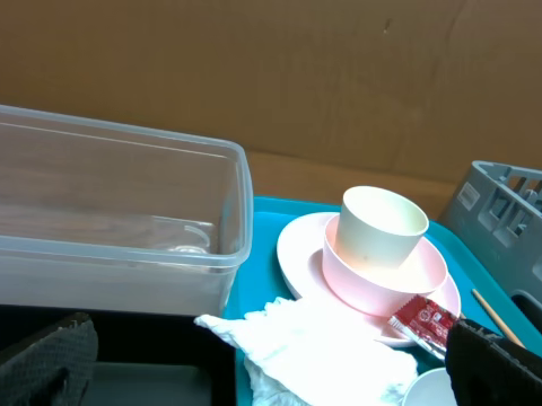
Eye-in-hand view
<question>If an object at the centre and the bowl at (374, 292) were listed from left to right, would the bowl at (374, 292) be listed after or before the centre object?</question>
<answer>after</answer>
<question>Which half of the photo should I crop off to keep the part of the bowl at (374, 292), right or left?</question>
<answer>left</answer>
